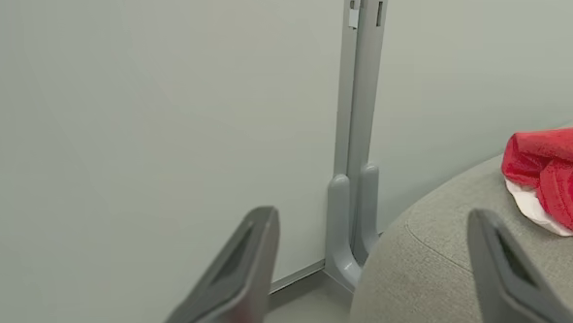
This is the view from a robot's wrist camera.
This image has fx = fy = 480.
Seen from the camera, pixel (549, 317) lies at a depth of 68 mm.
Seen from the camera, pixel (339, 13) lies at a depth of 645 mm.
Seen from the camera, pixel (511, 127) lies at a depth of 1037 mm.
